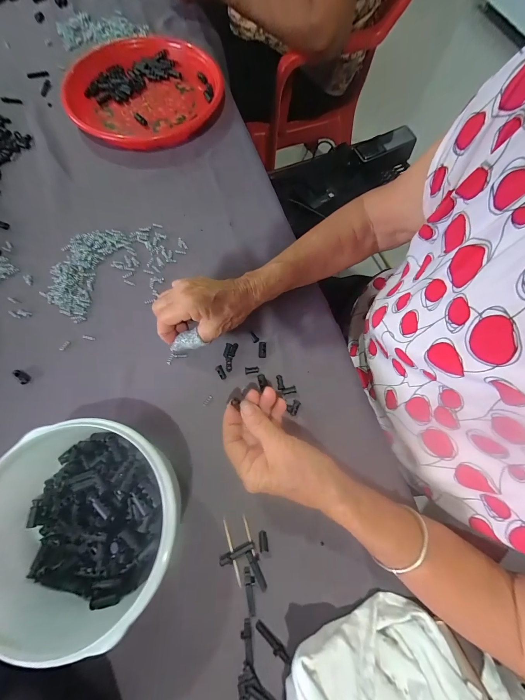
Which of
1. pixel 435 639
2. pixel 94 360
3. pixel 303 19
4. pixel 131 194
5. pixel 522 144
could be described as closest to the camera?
pixel 522 144

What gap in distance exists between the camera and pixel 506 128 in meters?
0.18

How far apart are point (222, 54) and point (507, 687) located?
100.7cm

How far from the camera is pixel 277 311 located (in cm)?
35.5

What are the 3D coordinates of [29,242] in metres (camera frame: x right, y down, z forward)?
(-0.323, -0.149, 0.392)

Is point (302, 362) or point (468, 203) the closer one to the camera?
point (468, 203)

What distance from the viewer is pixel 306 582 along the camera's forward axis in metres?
0.27

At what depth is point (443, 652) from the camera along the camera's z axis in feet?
0.79

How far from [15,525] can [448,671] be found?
40.0cm

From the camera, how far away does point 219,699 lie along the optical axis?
24.6 centimetres

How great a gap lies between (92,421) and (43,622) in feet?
0.51

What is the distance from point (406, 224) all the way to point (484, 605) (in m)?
0.35

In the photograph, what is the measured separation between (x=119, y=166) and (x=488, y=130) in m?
0.46

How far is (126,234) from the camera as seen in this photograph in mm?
396

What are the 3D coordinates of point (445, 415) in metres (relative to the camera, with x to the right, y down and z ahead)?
(0.156, 0.056, 0.241)

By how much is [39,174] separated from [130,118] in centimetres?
17.0

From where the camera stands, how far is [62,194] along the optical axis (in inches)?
16.15

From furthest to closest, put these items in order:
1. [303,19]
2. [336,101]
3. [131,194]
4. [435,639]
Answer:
1. [336,101]
2. [303,19]
3. [131,194]
4. [435,639]

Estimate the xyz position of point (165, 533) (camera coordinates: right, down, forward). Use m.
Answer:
(-0.075, 0.142, 0.218)

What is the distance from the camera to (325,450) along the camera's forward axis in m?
0.31

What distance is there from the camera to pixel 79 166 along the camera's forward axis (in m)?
0.42

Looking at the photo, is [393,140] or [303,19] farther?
[393,140]

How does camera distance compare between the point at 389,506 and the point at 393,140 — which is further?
the point at 393,140
